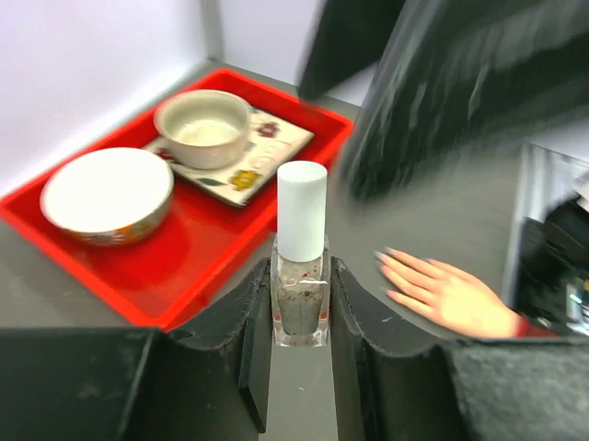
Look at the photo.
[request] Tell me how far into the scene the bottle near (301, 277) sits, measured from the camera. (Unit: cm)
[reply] 11.7cm
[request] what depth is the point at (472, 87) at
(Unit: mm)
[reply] 68mm
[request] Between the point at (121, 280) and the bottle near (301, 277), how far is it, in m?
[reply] 0.426m
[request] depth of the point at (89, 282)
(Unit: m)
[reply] 0.381m
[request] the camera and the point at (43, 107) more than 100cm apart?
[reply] No
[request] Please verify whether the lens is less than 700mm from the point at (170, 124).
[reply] Yes
